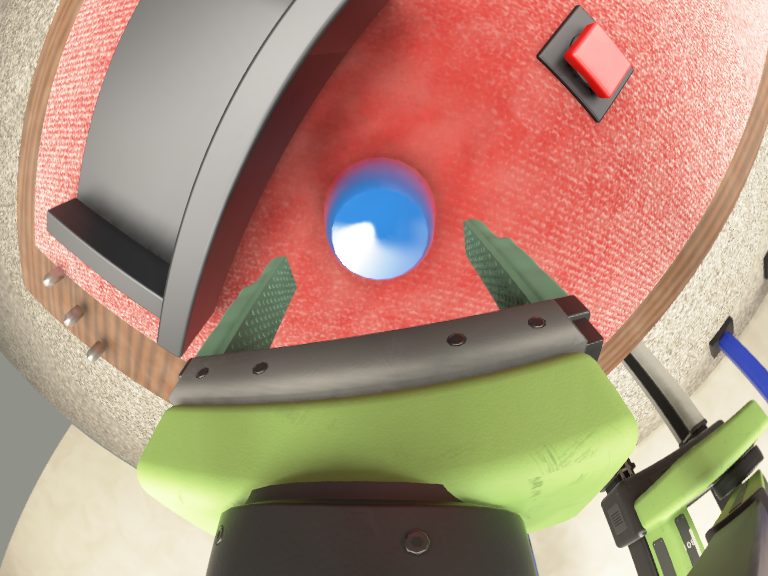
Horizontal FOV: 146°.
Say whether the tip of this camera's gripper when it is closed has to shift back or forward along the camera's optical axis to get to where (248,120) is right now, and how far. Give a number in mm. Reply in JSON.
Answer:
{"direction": "back", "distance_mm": 42}

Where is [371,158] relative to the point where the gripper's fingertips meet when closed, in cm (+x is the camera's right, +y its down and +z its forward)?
(-0.5, -8.3, 4.2)

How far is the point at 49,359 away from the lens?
161.9 cm

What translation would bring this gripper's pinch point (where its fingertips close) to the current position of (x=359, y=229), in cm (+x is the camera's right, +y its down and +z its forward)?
(-1.1, -1.8, 1.0)

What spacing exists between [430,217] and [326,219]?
71 millimetres

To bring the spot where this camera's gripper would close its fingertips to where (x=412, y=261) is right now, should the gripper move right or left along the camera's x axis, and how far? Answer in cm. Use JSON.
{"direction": "right", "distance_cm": 2.5}

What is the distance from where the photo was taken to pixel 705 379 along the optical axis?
1924mm

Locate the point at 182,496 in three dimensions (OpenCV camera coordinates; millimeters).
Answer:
(-42, 43, 42)

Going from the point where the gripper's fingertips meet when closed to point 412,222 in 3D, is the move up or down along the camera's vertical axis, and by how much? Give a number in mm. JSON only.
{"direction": "up", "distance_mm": 22}

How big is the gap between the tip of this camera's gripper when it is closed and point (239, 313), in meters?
0.09

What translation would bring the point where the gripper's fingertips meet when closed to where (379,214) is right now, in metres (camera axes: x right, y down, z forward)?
(0.002, -0.027, 0.006)

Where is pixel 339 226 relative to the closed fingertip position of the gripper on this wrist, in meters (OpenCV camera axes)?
(-0.024, -0.020, 0.009)

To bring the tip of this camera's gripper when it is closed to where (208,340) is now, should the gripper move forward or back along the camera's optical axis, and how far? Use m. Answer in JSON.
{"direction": "back", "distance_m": 0.075}

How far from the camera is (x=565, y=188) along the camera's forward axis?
246 millimetres

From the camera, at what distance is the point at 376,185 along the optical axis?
18.3 cm

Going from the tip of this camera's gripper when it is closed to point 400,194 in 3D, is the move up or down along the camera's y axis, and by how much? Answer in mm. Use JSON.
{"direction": "up", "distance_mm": 38}

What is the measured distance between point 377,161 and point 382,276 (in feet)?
0.29

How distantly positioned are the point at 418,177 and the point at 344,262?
8.8cm

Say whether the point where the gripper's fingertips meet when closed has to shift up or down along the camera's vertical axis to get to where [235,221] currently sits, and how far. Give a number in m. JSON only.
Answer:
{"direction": "up", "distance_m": 0.030}

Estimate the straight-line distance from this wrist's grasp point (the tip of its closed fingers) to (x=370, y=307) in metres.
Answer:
0.13
